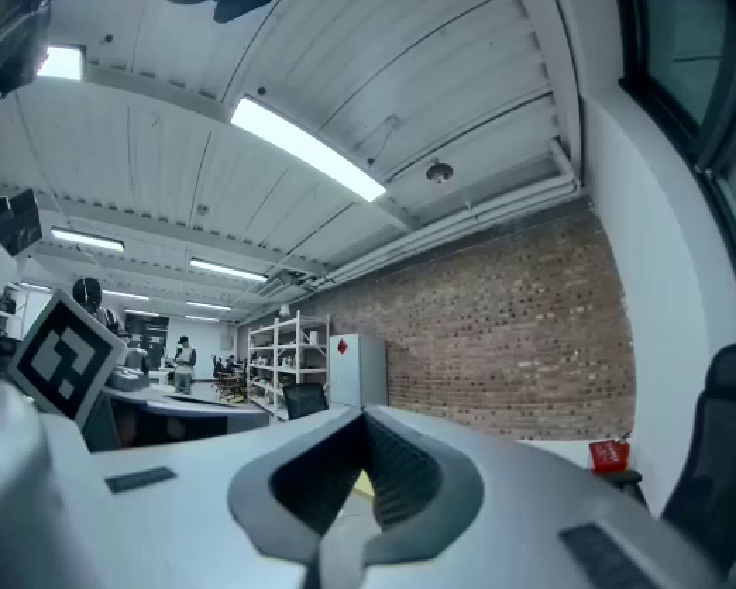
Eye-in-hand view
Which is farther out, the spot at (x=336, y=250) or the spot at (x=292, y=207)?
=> The spot at (x=336, y=250).
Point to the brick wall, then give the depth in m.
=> (x=520, y=331), 1.68 m
